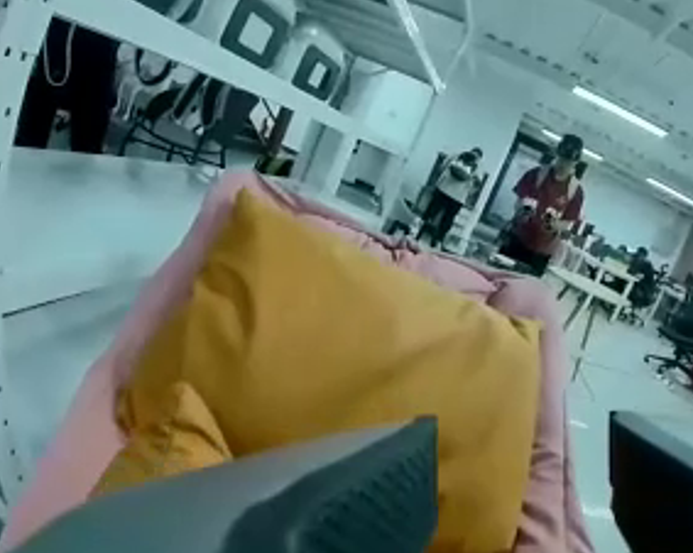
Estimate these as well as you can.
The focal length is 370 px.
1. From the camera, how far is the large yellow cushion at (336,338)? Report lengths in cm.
It's roughly 42 cm from the lens.
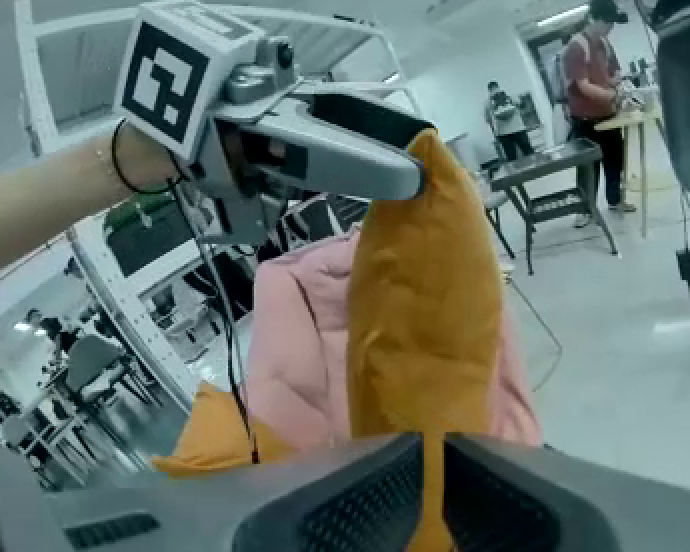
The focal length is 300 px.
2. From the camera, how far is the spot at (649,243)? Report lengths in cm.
It's roughly 113 cm from the lens.
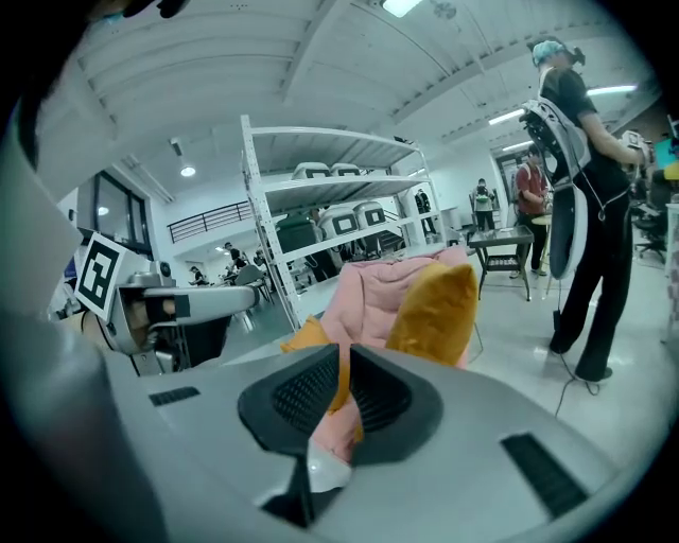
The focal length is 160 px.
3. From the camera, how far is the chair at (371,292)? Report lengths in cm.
It's roughly 76 cm from the lens.
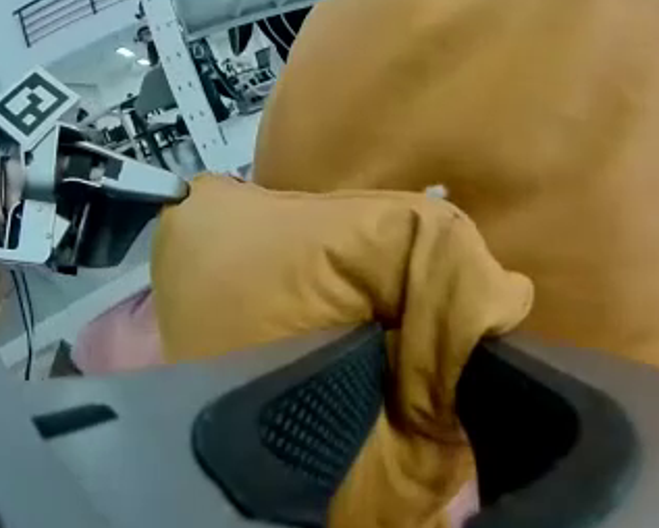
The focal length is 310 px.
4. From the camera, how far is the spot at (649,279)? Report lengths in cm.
It's roughly 10 cm from the lens.
